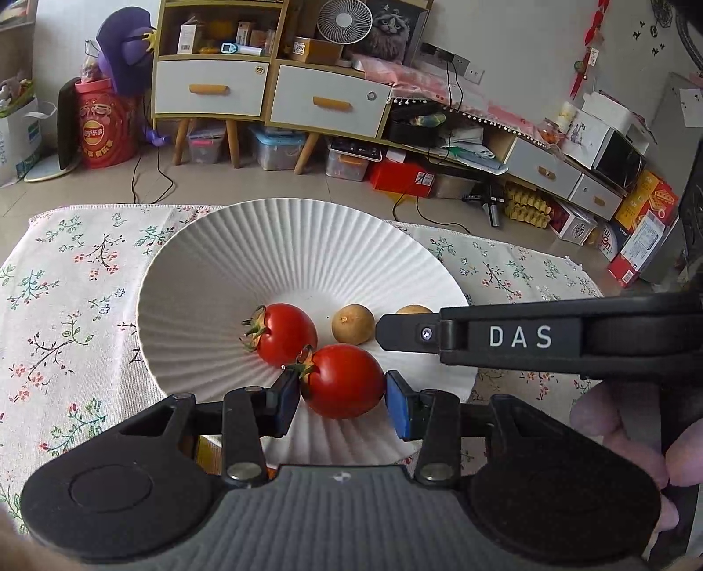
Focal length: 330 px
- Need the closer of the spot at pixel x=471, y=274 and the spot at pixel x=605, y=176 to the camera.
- The spot at pixel x=471, y=274
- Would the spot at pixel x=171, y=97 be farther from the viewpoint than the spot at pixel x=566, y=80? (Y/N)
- N
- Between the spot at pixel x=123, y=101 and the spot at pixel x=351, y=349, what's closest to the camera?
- The spot at pixel x=351, y=349
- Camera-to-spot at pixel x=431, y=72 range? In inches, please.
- 40.3 in
